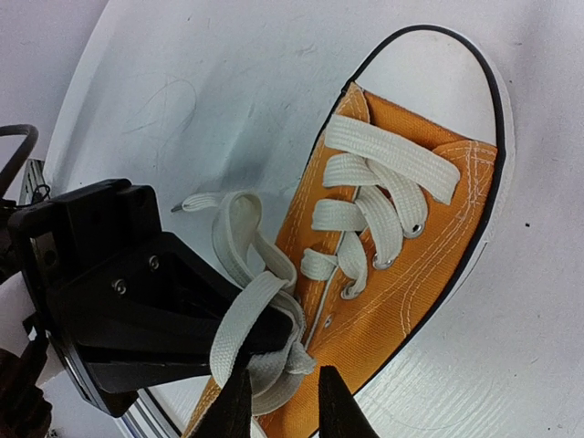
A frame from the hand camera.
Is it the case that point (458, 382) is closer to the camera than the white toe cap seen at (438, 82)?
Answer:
no
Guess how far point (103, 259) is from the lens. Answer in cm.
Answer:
The depth is 11.9 centimetres.
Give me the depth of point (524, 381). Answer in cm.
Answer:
That's 10.8 centimetres.
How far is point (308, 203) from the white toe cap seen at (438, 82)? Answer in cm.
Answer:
I get 7.1 centimetres.
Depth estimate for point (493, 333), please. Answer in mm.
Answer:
120 millimetres or so.
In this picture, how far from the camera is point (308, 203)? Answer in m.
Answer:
I'd estimate 0.130 metres.
